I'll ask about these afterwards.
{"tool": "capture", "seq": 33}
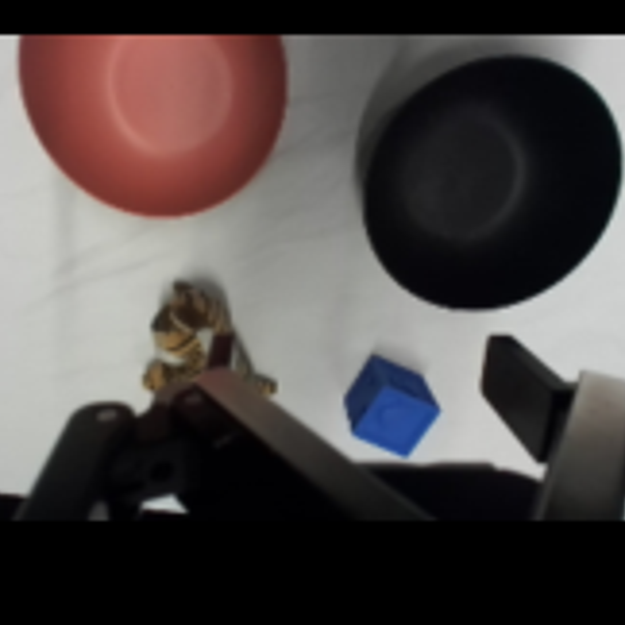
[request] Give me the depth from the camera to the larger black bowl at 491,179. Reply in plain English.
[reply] The larger black bowl at 491,179 sits about 385mm away.
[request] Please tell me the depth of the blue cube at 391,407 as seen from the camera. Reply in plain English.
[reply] It's 402mm away.
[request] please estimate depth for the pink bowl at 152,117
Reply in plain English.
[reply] It's roughly 341mm from the lens.
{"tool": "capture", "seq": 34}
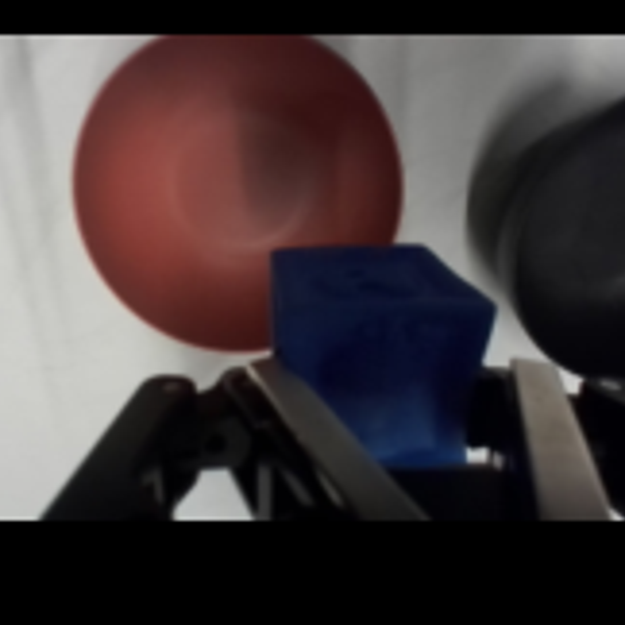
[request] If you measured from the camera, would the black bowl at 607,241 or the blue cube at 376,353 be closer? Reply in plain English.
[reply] Pretty sure it's the blue cube.
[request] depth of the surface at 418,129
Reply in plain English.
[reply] Close to 295mm.
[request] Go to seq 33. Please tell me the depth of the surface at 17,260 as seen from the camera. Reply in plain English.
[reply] I'd say 378mm.
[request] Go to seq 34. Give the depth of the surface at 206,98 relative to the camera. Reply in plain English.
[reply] I'd say 263mm.
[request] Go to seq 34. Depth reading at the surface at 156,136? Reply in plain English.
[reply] 261mm from the camera.
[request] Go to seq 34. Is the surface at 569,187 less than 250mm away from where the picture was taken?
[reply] no
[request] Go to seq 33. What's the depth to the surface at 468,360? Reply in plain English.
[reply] The camera is 454mm from the surface at 468,360.
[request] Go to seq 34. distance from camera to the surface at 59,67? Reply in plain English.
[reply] Around 257mm.
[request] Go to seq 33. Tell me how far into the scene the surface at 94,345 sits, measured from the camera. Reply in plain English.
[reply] I'd say 414mm.
